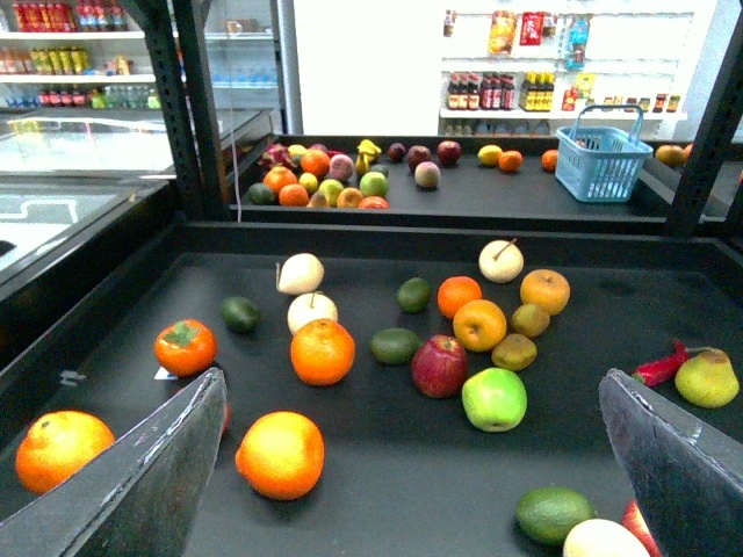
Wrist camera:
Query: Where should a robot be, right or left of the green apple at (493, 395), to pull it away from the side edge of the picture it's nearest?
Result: left
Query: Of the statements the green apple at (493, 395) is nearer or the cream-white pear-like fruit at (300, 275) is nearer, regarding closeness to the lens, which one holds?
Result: the green apple is nearer
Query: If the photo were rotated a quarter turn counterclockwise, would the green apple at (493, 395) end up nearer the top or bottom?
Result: top
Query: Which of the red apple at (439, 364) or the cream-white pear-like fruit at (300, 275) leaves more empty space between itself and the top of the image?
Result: the red apple
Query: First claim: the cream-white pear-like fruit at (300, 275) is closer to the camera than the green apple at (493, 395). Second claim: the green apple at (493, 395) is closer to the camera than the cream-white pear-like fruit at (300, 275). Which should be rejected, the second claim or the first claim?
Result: the first claim
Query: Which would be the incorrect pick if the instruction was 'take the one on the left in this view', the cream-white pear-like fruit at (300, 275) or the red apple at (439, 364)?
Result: the red apple
